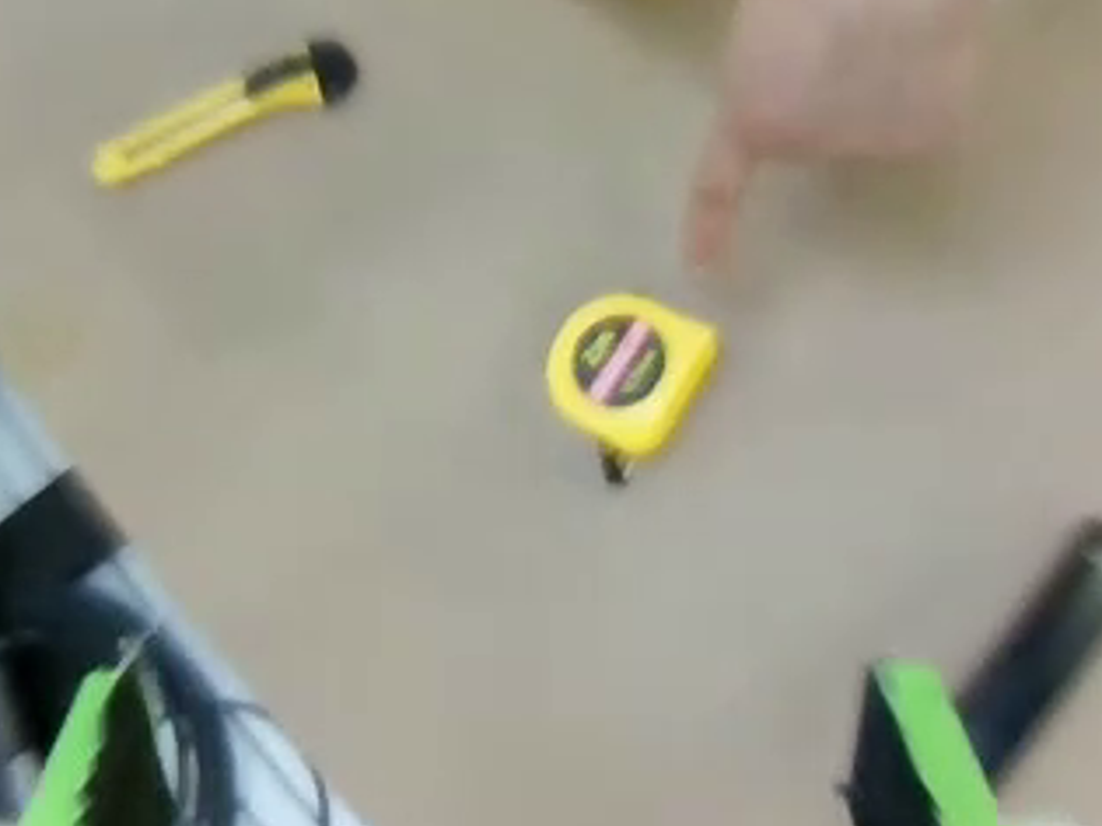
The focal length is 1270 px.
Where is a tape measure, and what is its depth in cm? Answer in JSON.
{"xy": [627, 362], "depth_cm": 49.9}
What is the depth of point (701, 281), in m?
0.524
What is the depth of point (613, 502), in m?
0.506
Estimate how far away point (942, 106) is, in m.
0.398
